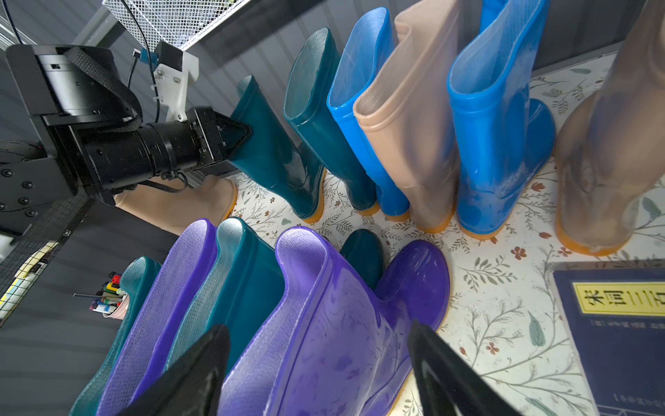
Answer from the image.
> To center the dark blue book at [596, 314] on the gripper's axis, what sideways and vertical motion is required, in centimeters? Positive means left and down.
[-29.5, +12.3]
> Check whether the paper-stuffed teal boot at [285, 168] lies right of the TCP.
Nope.
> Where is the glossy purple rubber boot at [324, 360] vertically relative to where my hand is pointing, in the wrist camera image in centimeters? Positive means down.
+6.3
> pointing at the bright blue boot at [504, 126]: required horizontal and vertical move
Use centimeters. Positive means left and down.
[-14.3, -5.7]
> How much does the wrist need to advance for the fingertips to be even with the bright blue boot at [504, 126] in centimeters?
12.9
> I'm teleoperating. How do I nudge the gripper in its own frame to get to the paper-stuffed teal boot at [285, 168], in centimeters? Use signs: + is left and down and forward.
[+7.3, +5.1, +35.5]
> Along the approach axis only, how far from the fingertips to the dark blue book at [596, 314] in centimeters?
11.5
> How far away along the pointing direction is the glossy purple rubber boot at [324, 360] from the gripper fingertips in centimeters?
3.0
